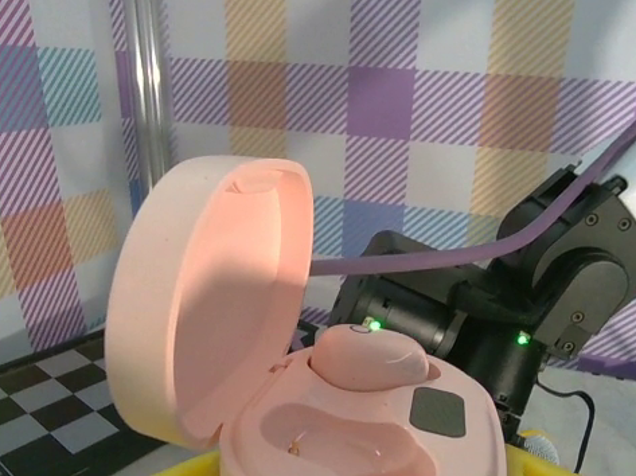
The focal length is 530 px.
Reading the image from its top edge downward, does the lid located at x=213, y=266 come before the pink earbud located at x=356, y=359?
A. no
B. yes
B. yes
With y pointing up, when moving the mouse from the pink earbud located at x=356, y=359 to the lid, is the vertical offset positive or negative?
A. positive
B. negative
A. positive
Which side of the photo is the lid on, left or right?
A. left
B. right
A. left
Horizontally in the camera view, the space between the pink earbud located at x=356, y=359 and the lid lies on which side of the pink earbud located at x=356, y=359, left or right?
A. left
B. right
A. left
